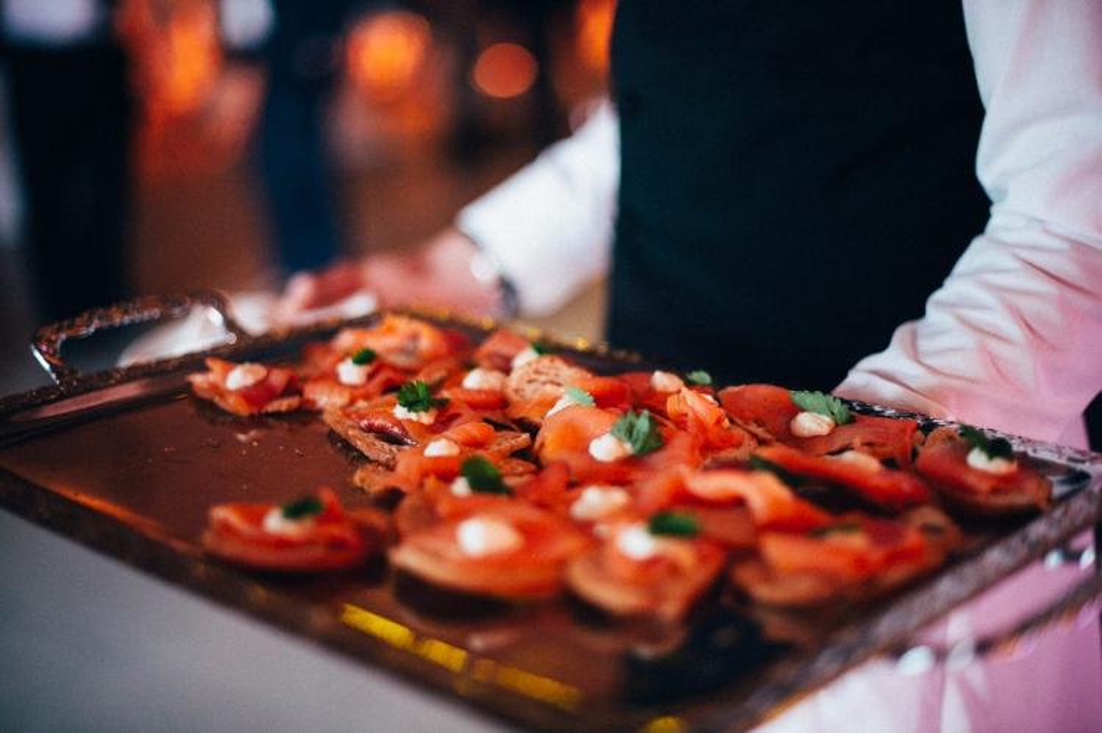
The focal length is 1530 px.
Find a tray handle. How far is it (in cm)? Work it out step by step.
Position in the image: (122, 319)
Opposite edges: (31, 348), (225, 298)
Span in pixels = √((225 − 31)² + (348 − 298)²) = 200 px
Actual span ≈ 12.0 cm
Depth = focal length × actual span ÷ span in pixels = 1530 × 12.0 ÷ 200 = 91.8 cm
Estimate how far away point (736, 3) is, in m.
0.963
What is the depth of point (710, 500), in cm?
70.6
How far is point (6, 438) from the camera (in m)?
0.831
